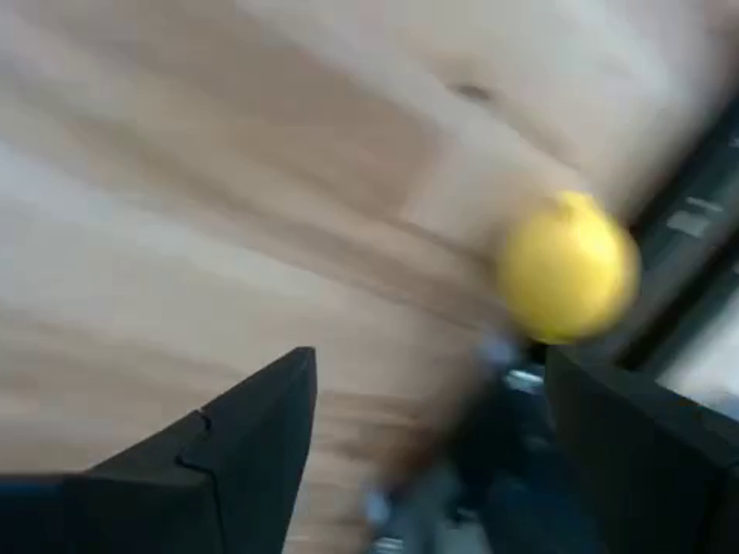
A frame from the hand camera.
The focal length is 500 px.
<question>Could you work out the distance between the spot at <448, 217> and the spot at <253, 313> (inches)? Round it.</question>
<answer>Around 3 inches</answer>
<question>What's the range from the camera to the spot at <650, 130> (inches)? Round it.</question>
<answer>Around 8 inches</answer>
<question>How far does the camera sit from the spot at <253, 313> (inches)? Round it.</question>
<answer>Around 7 inches</answer>
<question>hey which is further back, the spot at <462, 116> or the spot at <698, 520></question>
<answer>The spot at <462, 116></answer>
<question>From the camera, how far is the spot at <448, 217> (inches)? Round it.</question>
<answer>Around 8 inches</answer>
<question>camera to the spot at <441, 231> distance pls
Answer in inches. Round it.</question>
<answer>Around 8 inches</answer>
